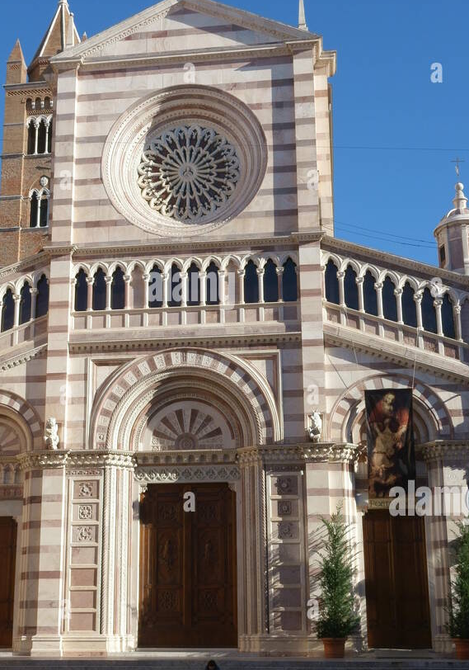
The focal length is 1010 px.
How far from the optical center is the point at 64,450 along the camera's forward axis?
27305mm

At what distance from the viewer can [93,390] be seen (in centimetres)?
2810

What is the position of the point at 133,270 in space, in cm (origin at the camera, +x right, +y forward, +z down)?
(-292, 2910, -187)

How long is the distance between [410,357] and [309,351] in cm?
269

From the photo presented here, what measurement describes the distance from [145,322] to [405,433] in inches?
307

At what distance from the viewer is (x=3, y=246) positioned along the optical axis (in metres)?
53.9

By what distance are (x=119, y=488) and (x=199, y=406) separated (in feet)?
10.5

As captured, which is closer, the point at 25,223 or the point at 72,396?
the point at 72,396

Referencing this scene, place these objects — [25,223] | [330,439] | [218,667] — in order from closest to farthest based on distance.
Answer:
[218,667] < [330,439] < [25,223]

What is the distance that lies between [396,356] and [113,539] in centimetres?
900

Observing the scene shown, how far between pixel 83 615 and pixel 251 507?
520 cm

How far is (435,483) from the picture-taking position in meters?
26.8

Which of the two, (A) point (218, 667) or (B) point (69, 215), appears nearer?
(A) point (218, 667)

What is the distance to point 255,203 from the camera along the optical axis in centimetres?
2935

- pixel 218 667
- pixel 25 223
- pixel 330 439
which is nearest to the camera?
pixel 218 667

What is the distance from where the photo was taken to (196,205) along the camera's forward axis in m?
30.3

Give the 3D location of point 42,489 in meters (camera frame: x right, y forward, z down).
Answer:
(-5.20, 27.29, 4.18)

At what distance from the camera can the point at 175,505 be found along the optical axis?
28.1m

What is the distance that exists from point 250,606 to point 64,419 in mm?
7063

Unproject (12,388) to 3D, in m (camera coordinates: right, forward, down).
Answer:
(-6.26, 28.44, 1.50)

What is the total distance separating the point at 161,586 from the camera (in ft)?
90.3

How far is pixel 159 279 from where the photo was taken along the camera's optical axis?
29.0 metres

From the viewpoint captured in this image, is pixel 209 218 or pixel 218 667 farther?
pixel 209 218
